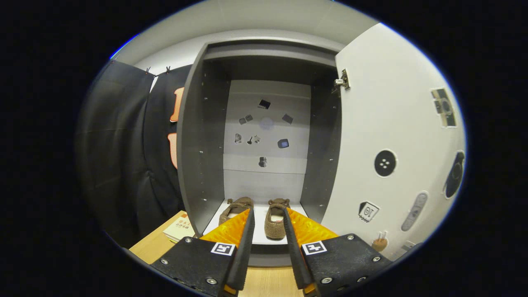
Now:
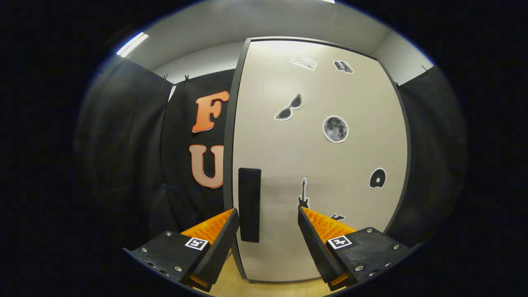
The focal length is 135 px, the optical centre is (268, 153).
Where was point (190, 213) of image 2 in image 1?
[172, 199]
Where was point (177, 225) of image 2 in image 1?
[162, 210]
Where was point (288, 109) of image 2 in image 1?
moved
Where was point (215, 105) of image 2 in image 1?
hidden
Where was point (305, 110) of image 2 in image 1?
moved
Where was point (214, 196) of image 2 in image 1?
hidden
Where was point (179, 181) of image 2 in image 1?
[160, 169]
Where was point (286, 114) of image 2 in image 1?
moved
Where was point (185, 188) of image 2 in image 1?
[166, 176]
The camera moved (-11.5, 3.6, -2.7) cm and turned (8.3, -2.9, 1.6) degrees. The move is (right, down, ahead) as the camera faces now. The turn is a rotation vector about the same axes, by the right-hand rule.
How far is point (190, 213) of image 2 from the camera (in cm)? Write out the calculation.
Same point in image 1: (172, 199)
Lens distortion: too large to triangulate
Depth by eye ≈ 80.7 cm
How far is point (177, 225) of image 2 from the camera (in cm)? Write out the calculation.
Same point in image 1: (162, 210)
Lens distortion: too large to triangulate
Depth by eye ≈ 71.3 cm
